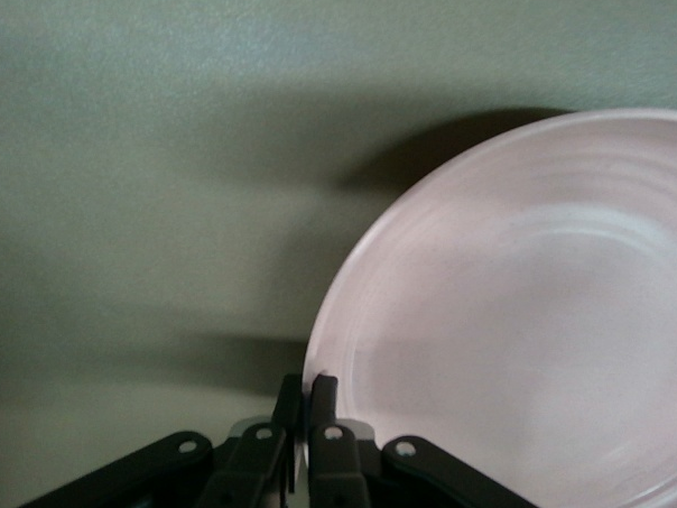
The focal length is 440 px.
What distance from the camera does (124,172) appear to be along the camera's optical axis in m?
0.147

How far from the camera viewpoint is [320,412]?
134 millimetres

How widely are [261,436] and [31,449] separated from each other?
0.137 meters

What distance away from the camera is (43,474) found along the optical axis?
0.191 m

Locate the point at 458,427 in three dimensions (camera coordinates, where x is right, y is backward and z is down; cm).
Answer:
(5.0, -18.0, 7.2)

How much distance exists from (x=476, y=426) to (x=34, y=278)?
18.3 centimetres

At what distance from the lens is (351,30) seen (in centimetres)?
13.4

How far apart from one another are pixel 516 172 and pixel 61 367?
0.612 ft

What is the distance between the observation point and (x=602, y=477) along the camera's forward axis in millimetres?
187

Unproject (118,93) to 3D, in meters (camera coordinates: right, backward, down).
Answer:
(-0.071, -0.139, -0.052)

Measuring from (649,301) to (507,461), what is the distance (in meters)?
0.087

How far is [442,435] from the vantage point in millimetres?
181

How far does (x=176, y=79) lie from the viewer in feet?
0.451

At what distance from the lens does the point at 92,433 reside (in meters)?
0.184

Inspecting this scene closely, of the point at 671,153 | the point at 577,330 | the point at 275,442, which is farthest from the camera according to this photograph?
the point at 577,330

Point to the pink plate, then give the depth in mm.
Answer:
[513,315], 163 mm

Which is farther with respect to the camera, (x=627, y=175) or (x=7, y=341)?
(x=7, y=341)

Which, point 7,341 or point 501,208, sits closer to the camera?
point 501,208
